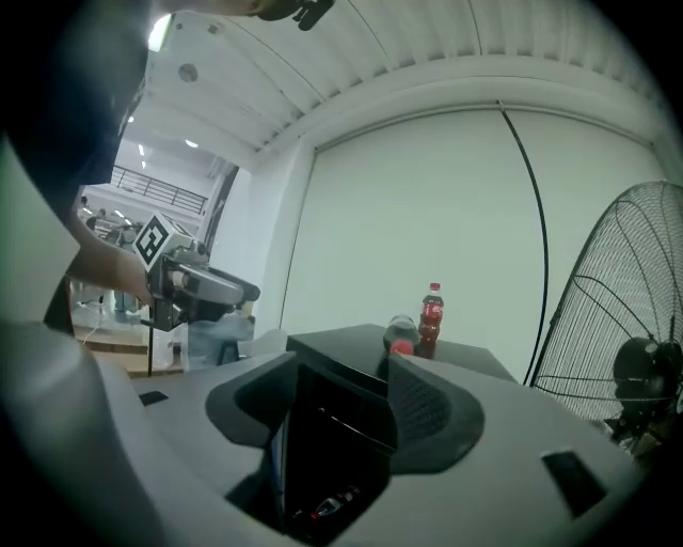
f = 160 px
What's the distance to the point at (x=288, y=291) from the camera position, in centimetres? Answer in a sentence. The camera sees the point at (x=288, y=291) at a depth of 138.4 centimetres.
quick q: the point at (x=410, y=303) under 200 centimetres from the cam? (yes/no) yes
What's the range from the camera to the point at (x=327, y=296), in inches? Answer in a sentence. The z-distance from the camera to the point at (x=327, y=296) is 44.3 inches.
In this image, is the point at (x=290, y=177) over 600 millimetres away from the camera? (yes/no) yes
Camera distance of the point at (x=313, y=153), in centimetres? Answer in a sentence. The camera sees the point at (x=313, y=153) at a depth of 149.8 centimetres.
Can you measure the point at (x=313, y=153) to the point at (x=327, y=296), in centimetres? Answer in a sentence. The real-world distance between the point at (x=313, y=153) and the point at (x=327, y=296) is approximately 153.1 centimetres.
